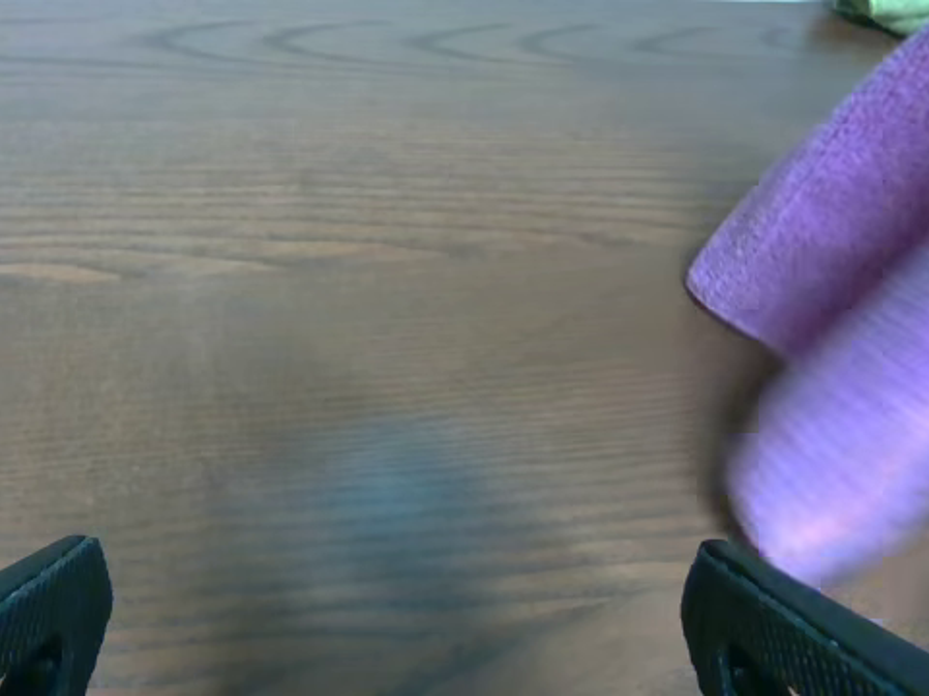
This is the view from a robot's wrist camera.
**Question:** left or right to line up w/ the cloth at [848, 263]?
**Answer:** right

**Question:** Along the approach vector, what's the offset from the TCP to the cloth at [848, 263] in inches? A rough figure will do. Number only.
**Answer:** 8

